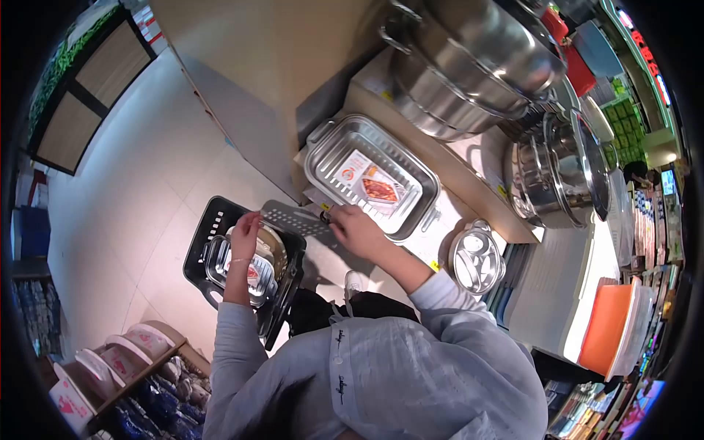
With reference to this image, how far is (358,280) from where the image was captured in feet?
4.368

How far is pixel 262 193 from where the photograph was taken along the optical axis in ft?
4.206

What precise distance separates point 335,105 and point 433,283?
1.602 feet

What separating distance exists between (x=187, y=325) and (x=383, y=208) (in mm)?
1473

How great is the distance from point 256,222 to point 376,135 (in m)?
0.382

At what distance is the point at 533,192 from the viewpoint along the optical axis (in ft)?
1.582

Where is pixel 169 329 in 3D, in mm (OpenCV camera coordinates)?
(-1331, 766, 1101)

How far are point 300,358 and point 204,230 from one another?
810 mm

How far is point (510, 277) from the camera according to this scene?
2.029 ft

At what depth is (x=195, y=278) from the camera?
2.687 feet

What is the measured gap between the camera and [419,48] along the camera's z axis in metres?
0.264

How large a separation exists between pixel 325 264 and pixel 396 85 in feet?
3.644

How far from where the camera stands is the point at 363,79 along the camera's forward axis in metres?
0.439

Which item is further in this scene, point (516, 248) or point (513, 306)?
point (516, 248)

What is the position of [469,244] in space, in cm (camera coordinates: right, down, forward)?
(33.6, 5.9, 59.3)

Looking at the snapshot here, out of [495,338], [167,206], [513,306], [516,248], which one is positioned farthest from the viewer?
[167,206]

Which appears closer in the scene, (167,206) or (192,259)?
(192,259)

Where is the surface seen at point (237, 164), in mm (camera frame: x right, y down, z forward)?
(-681, -349, 1181)

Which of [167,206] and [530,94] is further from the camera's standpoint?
[167,206]

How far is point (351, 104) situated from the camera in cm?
53.9

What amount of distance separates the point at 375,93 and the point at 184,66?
600 mm

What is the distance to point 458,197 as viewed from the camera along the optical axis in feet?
2.082

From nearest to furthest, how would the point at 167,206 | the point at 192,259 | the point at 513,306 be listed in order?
the point at 513,306 < the point at 192,259 < the point at 167,206
